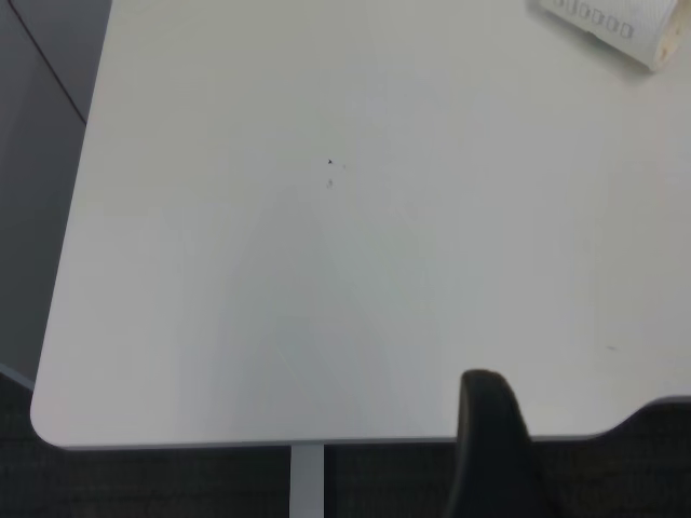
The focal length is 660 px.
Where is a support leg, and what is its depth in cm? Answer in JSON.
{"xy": [305, 479], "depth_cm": 123.6}
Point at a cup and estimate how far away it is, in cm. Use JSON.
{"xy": [605, 26], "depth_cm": 57.5}
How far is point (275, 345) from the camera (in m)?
0.502
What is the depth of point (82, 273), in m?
0.541
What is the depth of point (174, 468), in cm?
129.5
